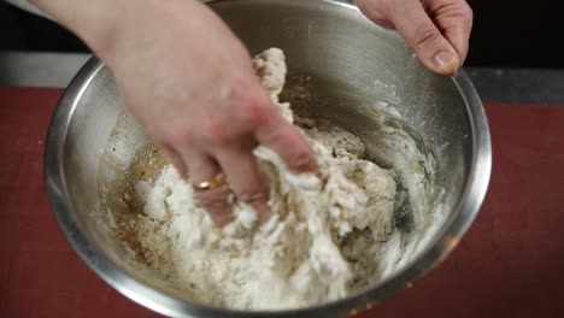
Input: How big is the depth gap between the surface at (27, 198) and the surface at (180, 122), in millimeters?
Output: 243
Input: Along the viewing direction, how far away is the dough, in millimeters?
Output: 557
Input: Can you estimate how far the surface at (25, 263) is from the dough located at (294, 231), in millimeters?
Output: 245
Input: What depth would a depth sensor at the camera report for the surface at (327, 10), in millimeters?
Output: 615
